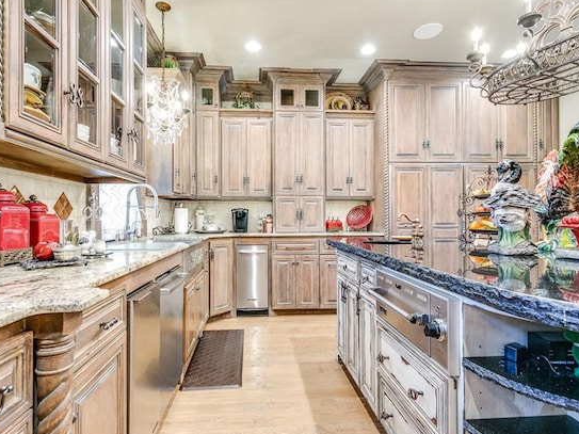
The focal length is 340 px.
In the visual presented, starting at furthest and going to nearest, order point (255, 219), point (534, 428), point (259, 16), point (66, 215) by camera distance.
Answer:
point (255, 219), point (259, 16), point (66, 215), point (534, 428)

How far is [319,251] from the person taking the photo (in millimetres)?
4153

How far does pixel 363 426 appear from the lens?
1.90 meters

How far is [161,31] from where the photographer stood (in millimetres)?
3347

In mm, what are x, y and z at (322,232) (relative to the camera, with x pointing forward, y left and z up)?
(4311, -407, -201)

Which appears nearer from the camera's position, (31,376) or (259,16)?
(31,376)

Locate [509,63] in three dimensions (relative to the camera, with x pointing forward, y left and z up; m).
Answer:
(1.83, -1.14, 0.80)

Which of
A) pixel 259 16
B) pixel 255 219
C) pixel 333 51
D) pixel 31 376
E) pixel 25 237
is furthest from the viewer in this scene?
pixel 255 219

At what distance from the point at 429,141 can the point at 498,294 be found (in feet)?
12.3

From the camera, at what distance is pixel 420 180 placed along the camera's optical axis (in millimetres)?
4250

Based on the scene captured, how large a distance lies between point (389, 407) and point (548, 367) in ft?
2.69

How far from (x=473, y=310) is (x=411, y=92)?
3775 millimetres

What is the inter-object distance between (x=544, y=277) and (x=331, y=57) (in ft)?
11.8

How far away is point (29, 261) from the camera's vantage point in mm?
1347

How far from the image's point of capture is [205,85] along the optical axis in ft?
13.8

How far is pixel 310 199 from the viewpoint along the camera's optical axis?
4.37 metres

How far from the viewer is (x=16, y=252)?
1.36 metres

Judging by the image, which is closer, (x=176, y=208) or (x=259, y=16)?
(x=259, y=16)

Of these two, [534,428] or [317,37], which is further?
[317,37]

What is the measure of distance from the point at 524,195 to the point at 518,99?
120 centimetres

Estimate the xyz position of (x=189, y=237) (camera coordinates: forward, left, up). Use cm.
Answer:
(332, 99, -20)

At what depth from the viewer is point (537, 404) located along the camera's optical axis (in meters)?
1.10

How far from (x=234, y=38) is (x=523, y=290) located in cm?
350
